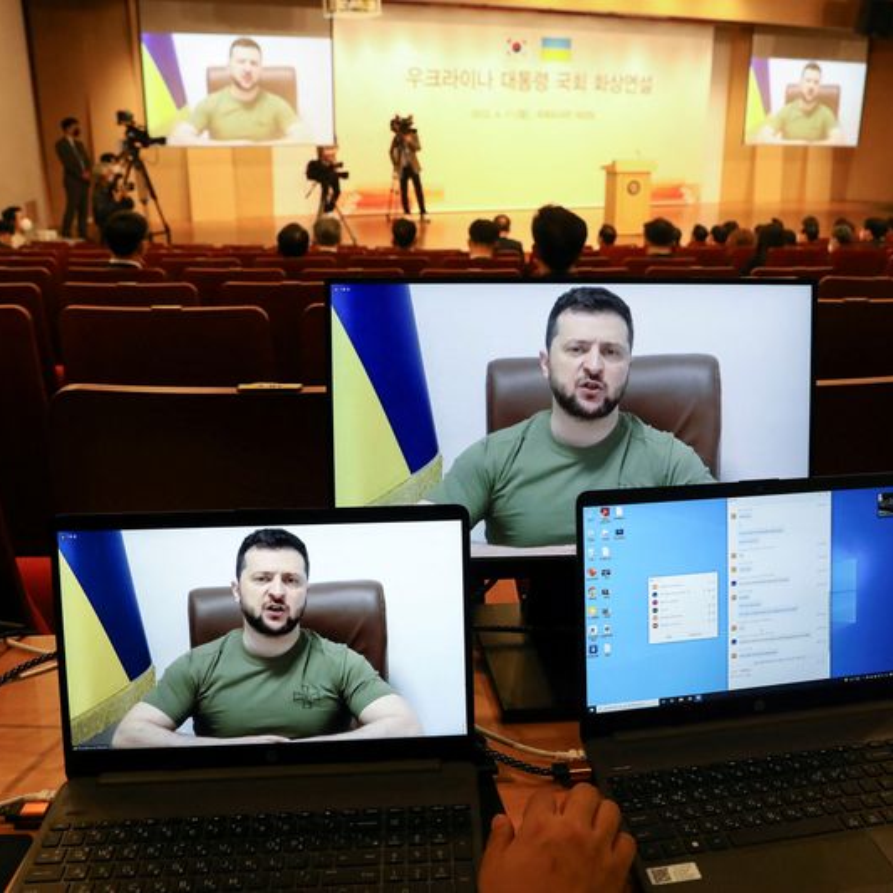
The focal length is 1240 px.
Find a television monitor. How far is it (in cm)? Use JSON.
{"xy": [496, 376], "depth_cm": 120.9}
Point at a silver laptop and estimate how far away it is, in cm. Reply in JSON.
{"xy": [784, 697], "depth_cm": 110.7}
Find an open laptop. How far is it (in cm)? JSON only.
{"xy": [262, 778], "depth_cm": 102.2}
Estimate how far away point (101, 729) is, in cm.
101.1
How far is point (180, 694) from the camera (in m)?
1.02
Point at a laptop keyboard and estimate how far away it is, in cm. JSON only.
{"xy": [263, 853], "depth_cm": 95.2}
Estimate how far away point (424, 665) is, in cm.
103.7
